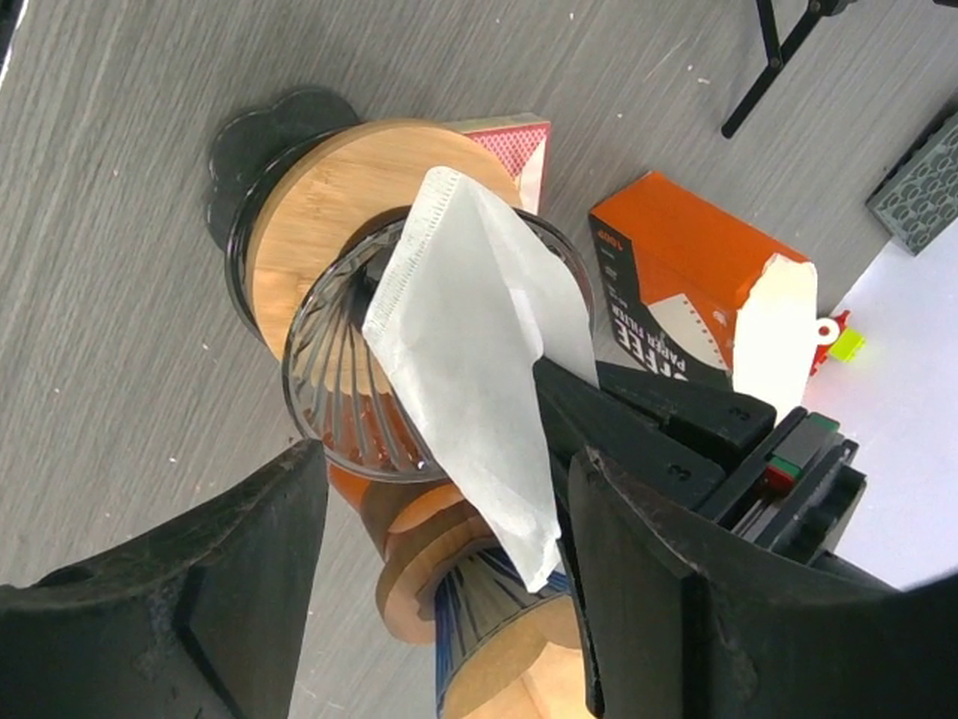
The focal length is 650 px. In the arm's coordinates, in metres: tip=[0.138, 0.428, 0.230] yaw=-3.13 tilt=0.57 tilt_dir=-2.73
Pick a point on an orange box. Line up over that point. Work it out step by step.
Orange box: pixel (684, 258)
Where the gripper would land: (279, 242)
Offset right in the image ≈ 0.226 m
Offset up in the image ≈ -0.072 m
Image right, in the arm's axes = (cos(yaw), sin(yaw)) = (cos(-3.13), sin(-3.13)) = (-1.000, -0.012)
Image up, in the arm's axes = (-sin(yaw), cos(yaw)) = (0.012, -1.000)
Move = offset right × image right + offset up × image up = 0.226 × (-1.000, -0.012) + (-0.072) × (0.012, -1.000) = (-0.227, 0.069) m
Goal = tip + move = (0.138, 0.428) + (-0.227, 0.069) = (-0.089, 0.497) m
Length of the move = √((-0.227)² + 0.069²) = 0.237 m
Lined up already (within 0.02 m)? 0.237 ≥ 0.02, so no
